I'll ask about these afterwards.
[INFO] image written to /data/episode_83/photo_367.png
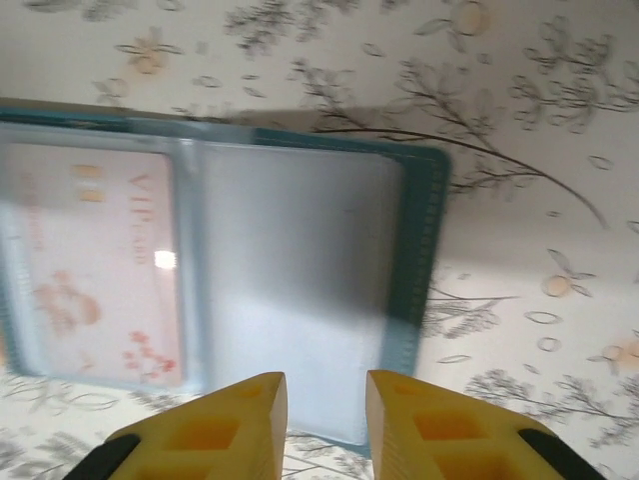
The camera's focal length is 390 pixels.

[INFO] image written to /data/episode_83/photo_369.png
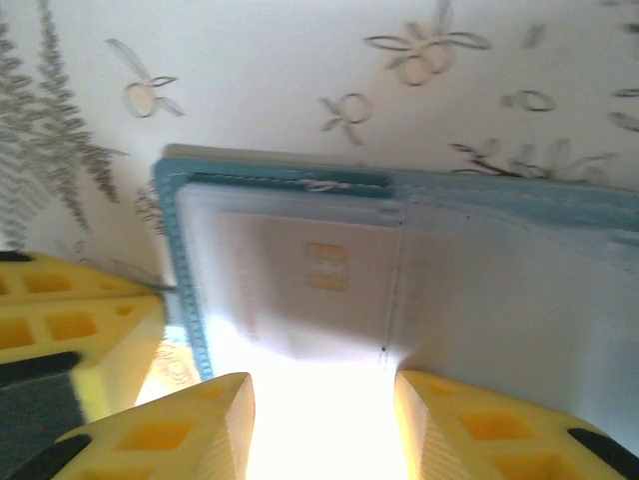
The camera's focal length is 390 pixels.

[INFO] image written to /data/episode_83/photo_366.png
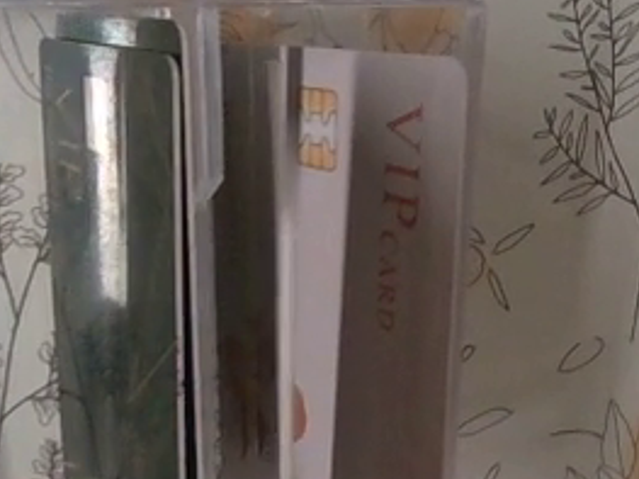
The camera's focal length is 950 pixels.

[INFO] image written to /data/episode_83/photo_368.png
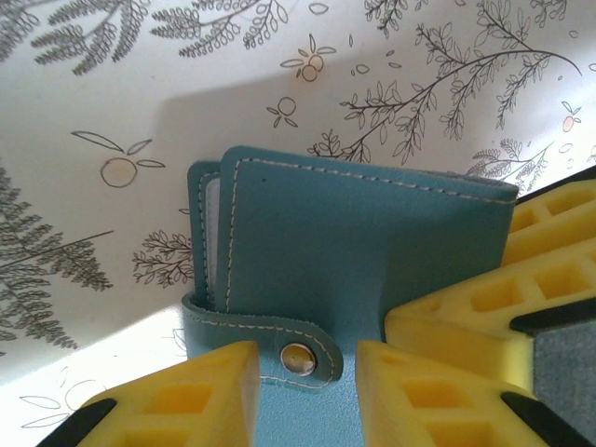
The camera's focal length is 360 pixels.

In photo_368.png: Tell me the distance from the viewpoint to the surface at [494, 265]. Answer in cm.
8.7
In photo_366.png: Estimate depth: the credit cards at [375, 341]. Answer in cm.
13.1
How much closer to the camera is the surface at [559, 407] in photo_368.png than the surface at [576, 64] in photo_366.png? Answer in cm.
11.9
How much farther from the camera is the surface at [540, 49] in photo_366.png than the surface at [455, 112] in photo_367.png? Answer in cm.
6.6
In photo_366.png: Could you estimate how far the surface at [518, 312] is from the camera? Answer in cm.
19.5
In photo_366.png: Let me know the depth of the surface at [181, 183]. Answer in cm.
12.2
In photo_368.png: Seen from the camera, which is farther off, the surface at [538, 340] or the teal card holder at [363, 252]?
teal card holder at [363, 252]
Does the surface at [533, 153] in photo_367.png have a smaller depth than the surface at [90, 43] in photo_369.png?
no
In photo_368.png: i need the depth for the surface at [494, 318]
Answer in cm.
7.1
